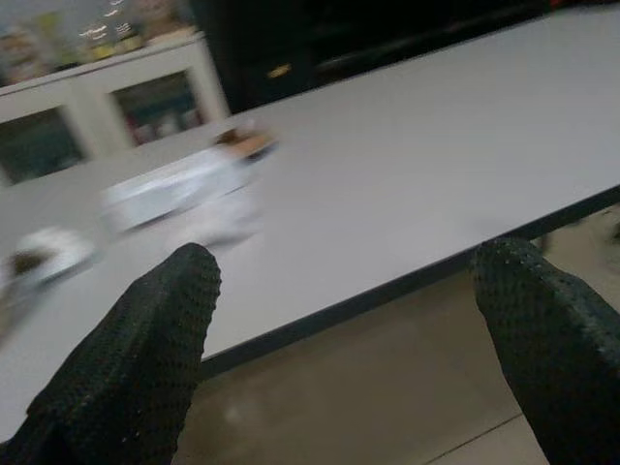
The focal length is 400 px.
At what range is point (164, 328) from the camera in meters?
0.070

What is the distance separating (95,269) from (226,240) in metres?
0.125

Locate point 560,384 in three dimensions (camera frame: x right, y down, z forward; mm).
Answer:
(43, 26, 69)

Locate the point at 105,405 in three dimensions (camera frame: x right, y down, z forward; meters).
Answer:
(-0.030, 0.024, 0.056)

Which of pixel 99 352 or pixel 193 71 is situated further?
pixel 193 71

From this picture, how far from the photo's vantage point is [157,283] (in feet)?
0.253

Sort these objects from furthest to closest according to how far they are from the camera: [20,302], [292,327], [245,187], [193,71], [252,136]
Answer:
[193,71] → [252,136] → [245,187] → [20,302] → [292,327]

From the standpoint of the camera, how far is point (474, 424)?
85.2 centimetres

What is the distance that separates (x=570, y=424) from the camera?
67mm

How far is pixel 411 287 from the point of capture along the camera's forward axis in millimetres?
257

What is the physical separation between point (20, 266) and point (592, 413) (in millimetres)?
393

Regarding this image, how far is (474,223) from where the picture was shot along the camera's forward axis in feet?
0.922

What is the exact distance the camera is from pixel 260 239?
1.080 ft

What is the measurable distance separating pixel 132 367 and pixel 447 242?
0.790 ft

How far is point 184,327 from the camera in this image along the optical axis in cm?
7.9

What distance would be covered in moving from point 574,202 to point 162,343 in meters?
0.296

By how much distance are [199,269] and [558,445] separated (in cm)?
7.8

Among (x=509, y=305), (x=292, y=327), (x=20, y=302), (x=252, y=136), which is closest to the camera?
(x=509, y=305)

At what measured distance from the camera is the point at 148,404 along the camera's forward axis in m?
0.065

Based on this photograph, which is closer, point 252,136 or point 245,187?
point 245,187

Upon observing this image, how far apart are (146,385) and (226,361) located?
6.83 inches

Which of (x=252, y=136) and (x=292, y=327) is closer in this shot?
(x=292, y=327)

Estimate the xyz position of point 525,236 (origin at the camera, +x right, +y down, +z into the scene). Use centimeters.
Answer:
(14.7, 0.2, 27.3)
